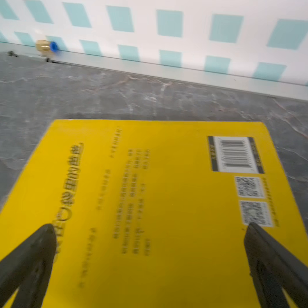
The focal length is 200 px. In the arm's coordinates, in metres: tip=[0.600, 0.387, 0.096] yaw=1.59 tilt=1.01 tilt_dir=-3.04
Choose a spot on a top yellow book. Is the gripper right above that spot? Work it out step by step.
Top yellow book: pixel (164, 188)
Going straight down, the gripper lands at: (159, 242)
Gap right in the image ≈ 0.004 m
Gap up in the image ≈ 0.034 m
Image right, in the arm's axes = (cos(yaw), sin(yaw)) = (cos(1.59), sin(1.59)) = (-0.019, 1.000)
Image up, in the arm's axes = (-sin(yaw), cos(yaw)) = (-1.000, -0.019)
Move = gap right × image right + gap up × image up = 0.004 × (-0.019, 1.000) + 0.034 × (-1.000, -0.019) = (-0.034, 0.003) m
New position = tip + move = (0.600, 0.387) + (-0.034, 0.003) = (0.566, 0.390) m
Length of the move = √((-0.034)² + 0.003²) = 0.034 m
Lined up (within 0.02 m)? 0.034 ≥ 0.02, so no
